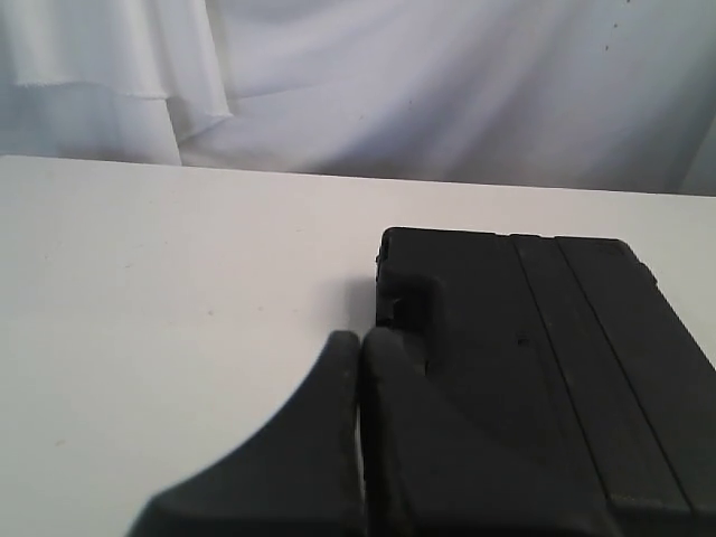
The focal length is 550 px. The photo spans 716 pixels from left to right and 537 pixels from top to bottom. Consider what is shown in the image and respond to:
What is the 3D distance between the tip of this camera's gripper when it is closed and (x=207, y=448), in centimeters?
27.2

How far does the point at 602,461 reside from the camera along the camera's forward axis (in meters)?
0.284

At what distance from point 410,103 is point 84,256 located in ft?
1.665

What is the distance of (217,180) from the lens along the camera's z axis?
2.295 ft

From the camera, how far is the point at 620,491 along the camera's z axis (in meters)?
0.269

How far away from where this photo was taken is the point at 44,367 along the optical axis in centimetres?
41.3

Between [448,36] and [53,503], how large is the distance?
2.351ft

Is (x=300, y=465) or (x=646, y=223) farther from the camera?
(x=646, y=223)

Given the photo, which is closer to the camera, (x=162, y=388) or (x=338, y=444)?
(x=338, y=444)

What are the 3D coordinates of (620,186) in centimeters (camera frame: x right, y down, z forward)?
(43.6, -9.5, 91.5)

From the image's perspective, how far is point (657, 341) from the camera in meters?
0.368

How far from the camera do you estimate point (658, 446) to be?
0.293m

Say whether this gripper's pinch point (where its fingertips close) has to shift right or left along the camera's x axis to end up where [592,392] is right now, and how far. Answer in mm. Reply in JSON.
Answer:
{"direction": "right", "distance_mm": 137}

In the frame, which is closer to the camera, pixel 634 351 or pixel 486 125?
pixel 634 351

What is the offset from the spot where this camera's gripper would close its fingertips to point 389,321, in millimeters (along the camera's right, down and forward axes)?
(24, 27, 294)

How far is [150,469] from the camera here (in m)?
0.341

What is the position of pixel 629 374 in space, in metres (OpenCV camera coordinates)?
(0.167, 0.080, 0.340)

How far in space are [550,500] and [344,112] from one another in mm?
821

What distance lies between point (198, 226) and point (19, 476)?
30.9 cm

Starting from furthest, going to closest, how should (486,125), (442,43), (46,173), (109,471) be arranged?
(486,125)
(442,43)
(46,173)
(109,471)

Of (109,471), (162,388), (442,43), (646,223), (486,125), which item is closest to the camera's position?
(109,471)

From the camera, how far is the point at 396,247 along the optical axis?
460mm

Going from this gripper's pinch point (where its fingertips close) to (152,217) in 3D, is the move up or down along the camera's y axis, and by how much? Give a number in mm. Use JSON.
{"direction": "up", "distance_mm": 61}

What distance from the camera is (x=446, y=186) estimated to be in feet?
2.310

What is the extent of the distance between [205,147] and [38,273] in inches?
16.86

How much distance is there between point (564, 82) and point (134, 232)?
642mm

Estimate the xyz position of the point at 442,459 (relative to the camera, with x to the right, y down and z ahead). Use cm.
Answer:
(1.1, 2.6, 6.8)
